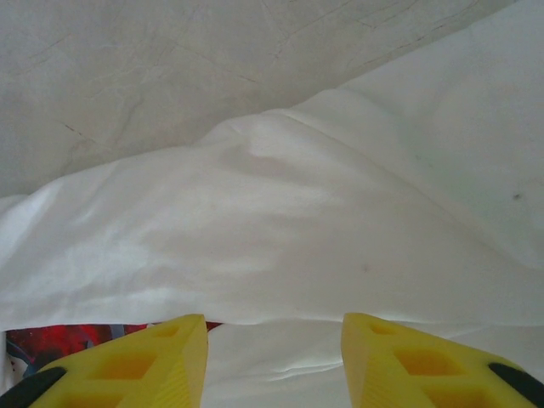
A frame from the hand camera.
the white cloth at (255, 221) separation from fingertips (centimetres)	8.9
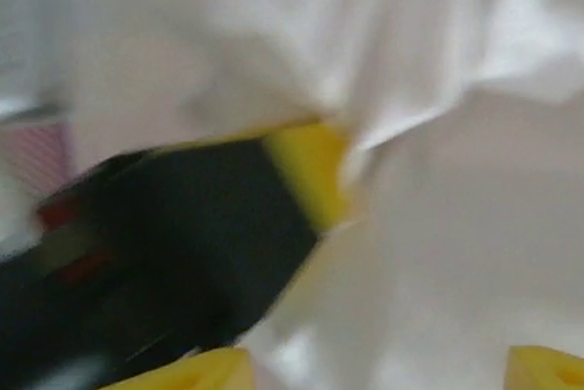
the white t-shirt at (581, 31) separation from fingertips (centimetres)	10.4
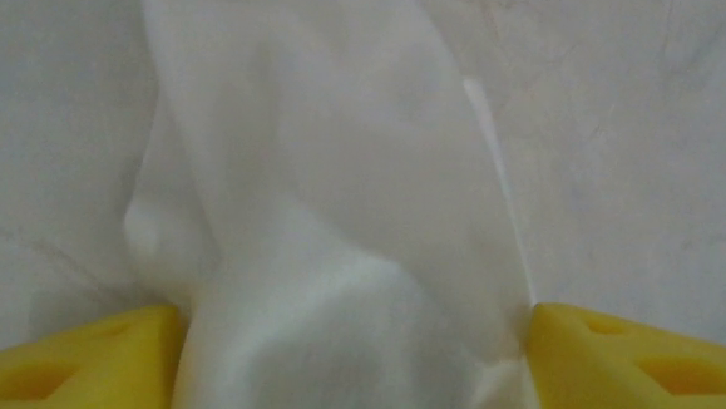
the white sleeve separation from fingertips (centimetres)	3.4
